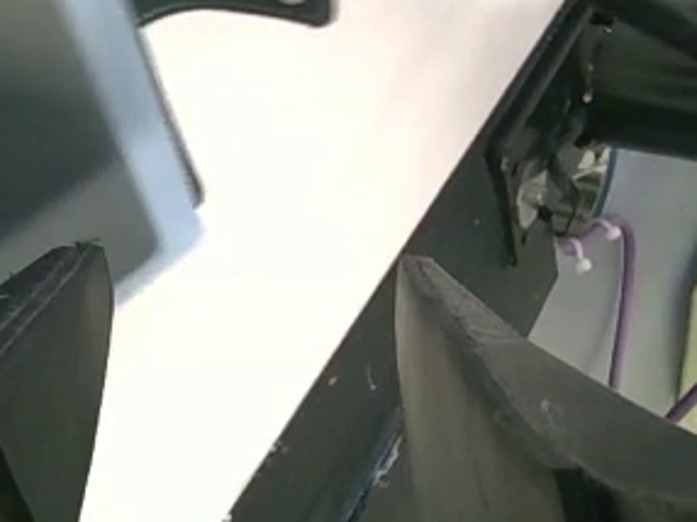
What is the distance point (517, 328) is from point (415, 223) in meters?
0.132

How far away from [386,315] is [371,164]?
0.060m

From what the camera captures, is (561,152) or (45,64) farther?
(561,152)

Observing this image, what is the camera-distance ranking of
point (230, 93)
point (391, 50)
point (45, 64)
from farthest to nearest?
1. point (391, 50)
2. point (230, 93)
3. point (45, 64)

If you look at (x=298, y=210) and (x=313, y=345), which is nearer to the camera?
(x=298, y=210)

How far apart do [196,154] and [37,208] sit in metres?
0.056

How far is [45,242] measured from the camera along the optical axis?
0.590 ft

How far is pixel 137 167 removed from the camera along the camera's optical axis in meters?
0.196

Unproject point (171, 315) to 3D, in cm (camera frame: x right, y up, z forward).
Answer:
(-4.3, -1.3, 23.2)

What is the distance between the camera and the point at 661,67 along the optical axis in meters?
0.413

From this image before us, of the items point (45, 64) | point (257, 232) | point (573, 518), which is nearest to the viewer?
point (573, 518)

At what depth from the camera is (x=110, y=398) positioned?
221 millimetres

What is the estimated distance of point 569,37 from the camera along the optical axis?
0.408 metres

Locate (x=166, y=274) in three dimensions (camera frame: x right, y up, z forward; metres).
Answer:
(-0.044, -0.003, 0.227)

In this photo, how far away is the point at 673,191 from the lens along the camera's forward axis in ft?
2.179

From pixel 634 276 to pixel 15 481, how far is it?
55.9cm

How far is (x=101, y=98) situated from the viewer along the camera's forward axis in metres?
0.184

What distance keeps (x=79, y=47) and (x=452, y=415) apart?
11.4 centimetres

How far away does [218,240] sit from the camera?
9.51 inches

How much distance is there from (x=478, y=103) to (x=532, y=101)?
3.9 cm

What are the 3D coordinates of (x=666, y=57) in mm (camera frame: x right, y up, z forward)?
(137, 88, 414)

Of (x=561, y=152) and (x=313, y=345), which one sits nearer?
(x=313, y=345)

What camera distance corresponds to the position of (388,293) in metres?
0.332
